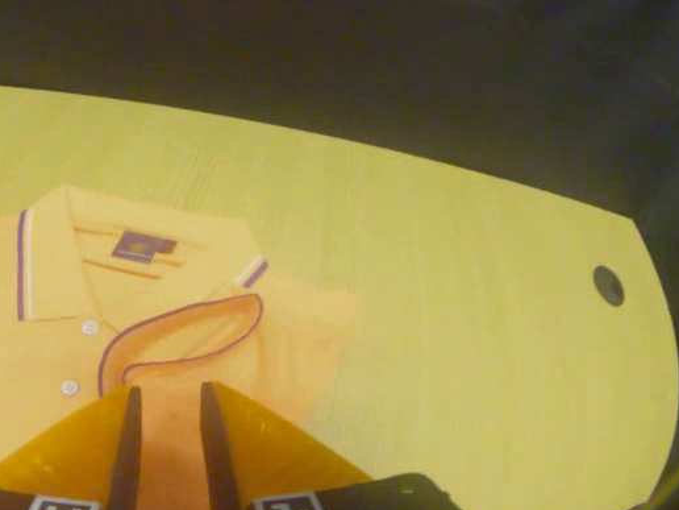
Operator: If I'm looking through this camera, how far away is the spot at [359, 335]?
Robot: 28.1 centimetres.
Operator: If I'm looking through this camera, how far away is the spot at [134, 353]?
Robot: 19.5 centimetres.
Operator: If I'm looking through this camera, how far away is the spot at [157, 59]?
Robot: 35.9 centimetres.
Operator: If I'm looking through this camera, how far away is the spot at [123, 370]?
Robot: 18.9 centimetres.
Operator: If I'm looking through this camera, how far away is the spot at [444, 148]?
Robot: 45.2 centimetres.
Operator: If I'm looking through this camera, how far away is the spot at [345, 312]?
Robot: 28.3 centimetres.
